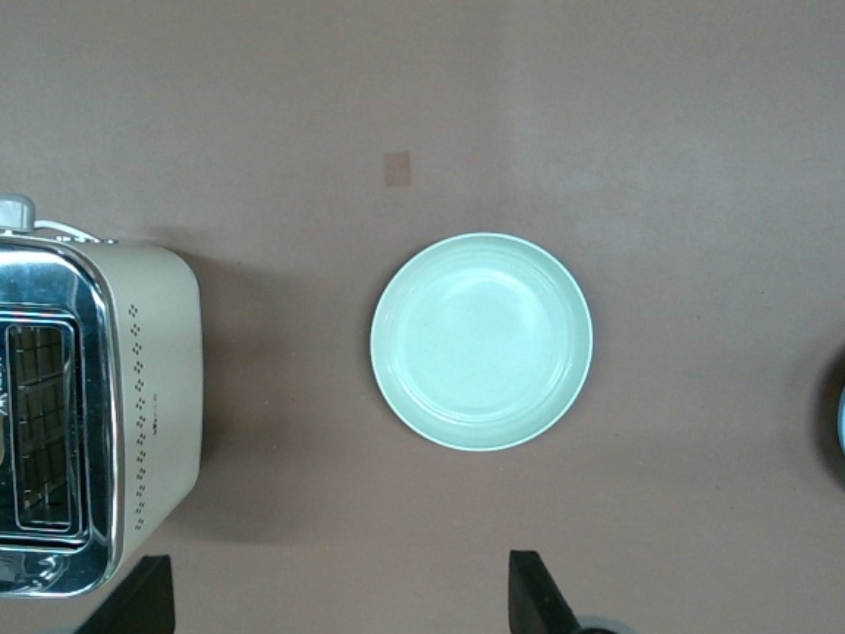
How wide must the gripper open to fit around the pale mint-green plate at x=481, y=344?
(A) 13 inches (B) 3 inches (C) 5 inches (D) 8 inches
(D) 8 inches
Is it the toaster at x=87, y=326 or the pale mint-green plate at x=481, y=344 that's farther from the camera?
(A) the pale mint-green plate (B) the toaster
(A) the pale mint-green plate
